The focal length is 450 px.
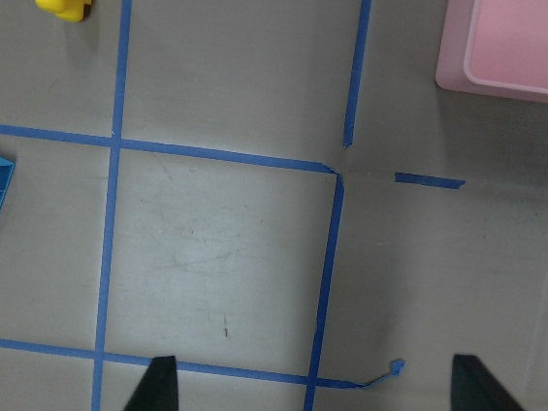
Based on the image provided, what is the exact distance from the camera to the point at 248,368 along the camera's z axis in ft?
1.66

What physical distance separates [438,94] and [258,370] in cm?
35.6

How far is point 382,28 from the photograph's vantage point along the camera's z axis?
45.1 centimetres

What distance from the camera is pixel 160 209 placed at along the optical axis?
48.3cm

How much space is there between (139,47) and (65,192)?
0.17 m

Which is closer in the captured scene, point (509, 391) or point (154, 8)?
point (154, 8)

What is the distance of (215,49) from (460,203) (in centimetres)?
30.1

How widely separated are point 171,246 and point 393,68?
0.981 ft

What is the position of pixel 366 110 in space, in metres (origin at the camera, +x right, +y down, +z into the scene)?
(0.095, -0.098, 0.463)

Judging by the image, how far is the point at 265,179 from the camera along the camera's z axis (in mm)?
476

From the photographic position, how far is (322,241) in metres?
0.48

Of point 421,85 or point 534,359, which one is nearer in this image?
point 421,85

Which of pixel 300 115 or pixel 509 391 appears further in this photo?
pixel 509 391

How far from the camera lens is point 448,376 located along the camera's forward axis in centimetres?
50.2

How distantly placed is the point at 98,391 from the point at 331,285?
289 millimetres

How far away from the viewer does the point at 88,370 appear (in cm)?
51.1

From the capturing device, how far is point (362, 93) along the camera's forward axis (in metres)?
0.46

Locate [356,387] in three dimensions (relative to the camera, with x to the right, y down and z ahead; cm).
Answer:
(9.3, 20.4, 50.6)

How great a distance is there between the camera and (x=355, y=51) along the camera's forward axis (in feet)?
1.49

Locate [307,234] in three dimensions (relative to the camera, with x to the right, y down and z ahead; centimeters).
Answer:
(3.7, 3.1, 48.3)

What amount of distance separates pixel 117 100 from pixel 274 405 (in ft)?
1.23
